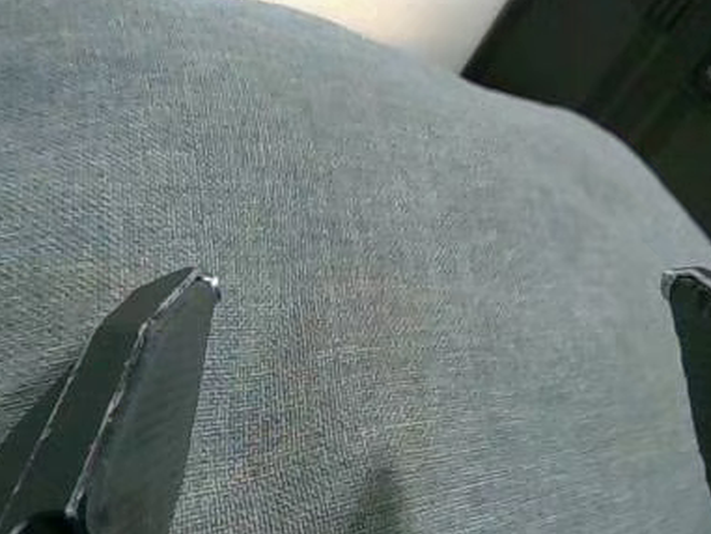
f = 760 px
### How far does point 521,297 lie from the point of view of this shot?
~201 mm.

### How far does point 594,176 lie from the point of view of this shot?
~282 mm.

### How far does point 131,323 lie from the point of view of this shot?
~90 mm.

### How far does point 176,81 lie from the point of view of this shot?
~176 mm.

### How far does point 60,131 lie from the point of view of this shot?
~154 mm.

